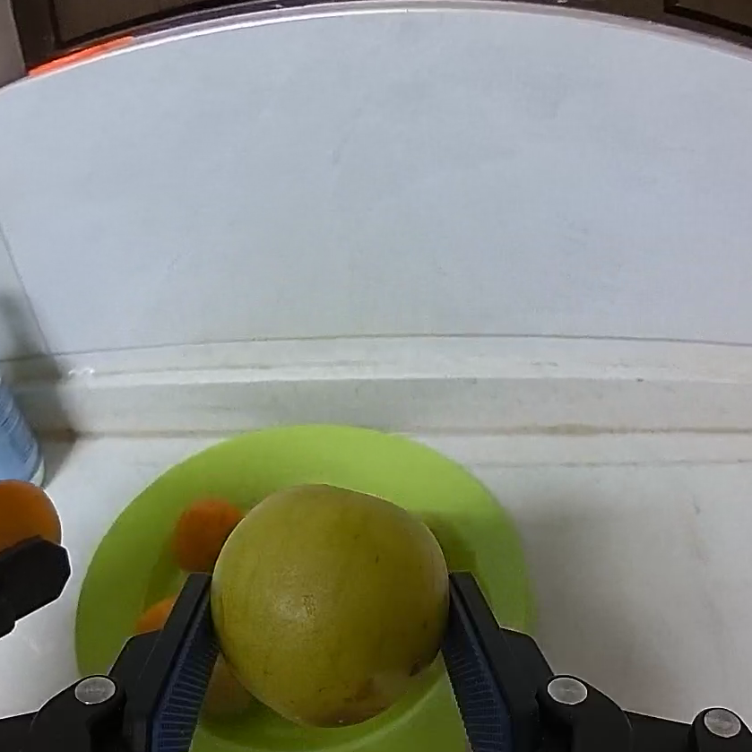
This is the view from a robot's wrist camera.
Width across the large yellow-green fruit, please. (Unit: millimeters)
Close to 46mm.
